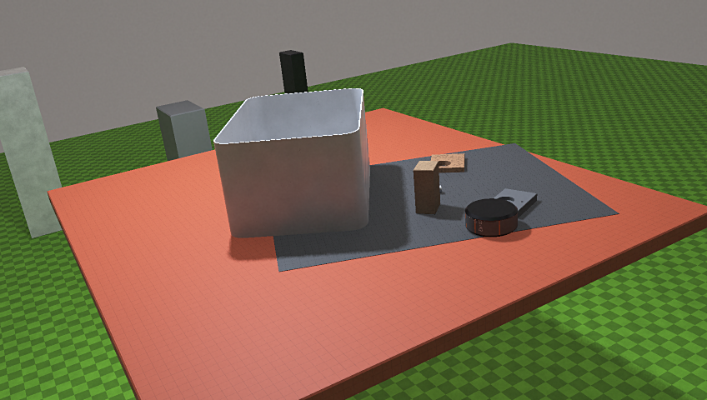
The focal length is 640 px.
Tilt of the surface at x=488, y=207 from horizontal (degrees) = 0
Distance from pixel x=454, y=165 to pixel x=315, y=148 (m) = 0.385
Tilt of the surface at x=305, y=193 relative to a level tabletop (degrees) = 90
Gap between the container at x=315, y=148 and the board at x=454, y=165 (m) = 0.124
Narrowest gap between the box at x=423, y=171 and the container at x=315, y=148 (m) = 0.085
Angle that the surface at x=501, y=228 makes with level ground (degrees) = 90
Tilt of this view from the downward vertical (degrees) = 68
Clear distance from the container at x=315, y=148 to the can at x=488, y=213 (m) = 0.169
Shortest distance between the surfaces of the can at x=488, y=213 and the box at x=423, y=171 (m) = 0.067
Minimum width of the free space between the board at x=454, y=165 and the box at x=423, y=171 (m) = 0.157
